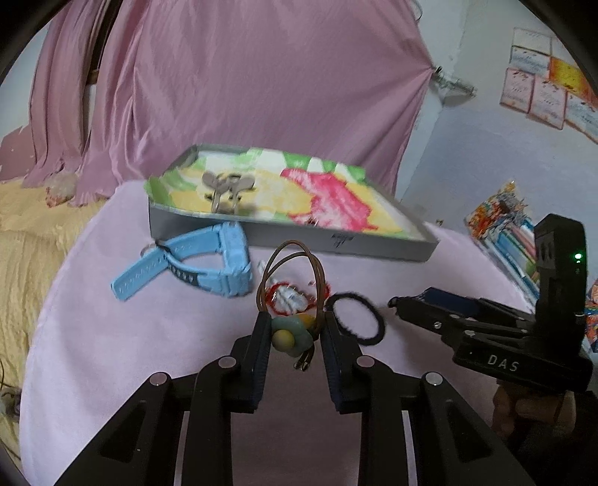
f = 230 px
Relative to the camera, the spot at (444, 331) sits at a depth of 12 centimetres.
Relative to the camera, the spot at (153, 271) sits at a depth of 15 centimetres.
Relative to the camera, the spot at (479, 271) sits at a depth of 35 centimetres.
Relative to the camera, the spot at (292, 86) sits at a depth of 78 centimetres.
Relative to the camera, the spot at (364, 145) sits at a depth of 100 centimetres.
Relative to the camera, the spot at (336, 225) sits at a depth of 29 centimetres.
